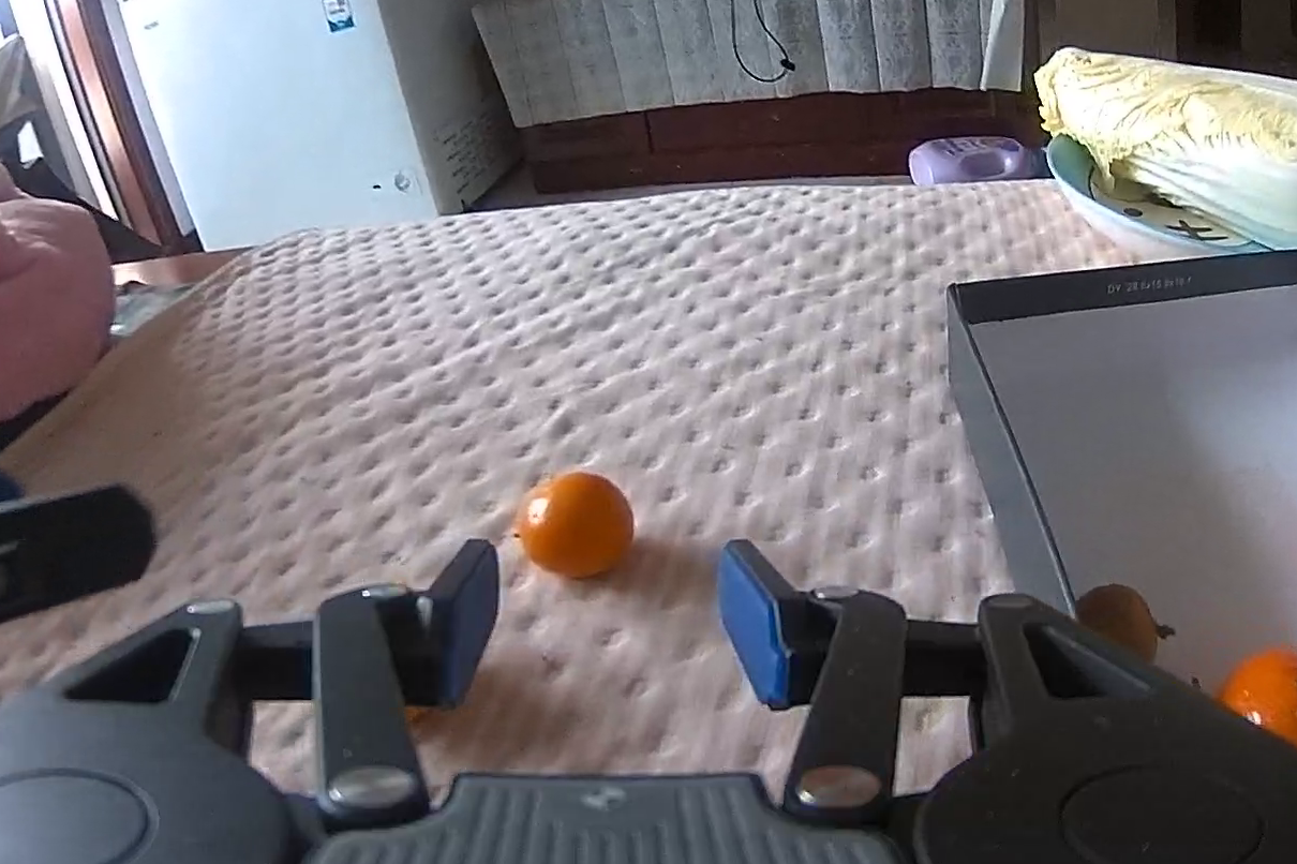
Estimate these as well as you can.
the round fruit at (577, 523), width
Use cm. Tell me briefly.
The real width of the round fruit at (577, 523) is roughly 3.5 cm.
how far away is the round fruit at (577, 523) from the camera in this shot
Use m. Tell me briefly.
Measured from the camera, the round fruit at (577, 523) is 0.229 m away.
